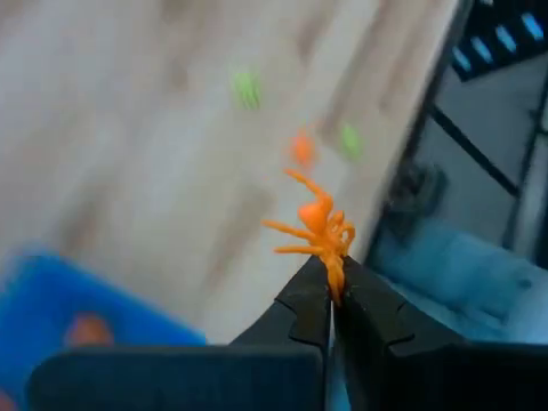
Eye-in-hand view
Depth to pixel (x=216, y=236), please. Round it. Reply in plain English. The z-distance from the camera to pixel (x=216, y=236) is 11in.
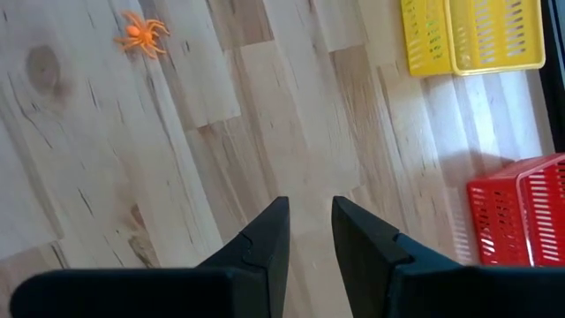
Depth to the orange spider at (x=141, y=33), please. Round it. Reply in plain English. The z-distance from the camera to the orange spider at (x=141, y=33) is 8in.
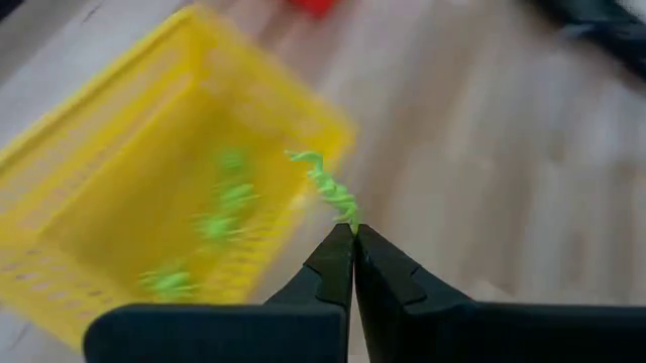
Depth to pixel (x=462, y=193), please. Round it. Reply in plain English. The z-distance from the camera to pixel (x=462, y=193) is 11in.
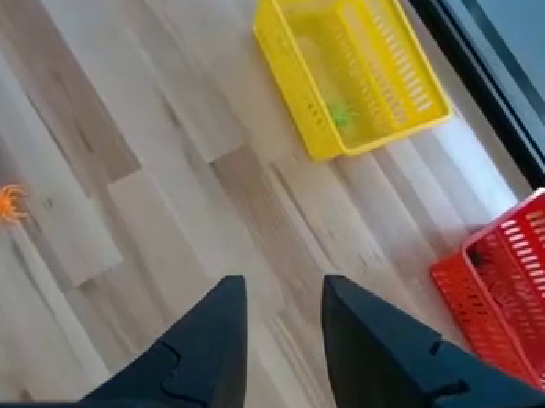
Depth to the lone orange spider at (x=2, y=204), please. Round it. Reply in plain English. The z-distance from the camera to the lone orange spider at (x=2, y=204) is 12in.
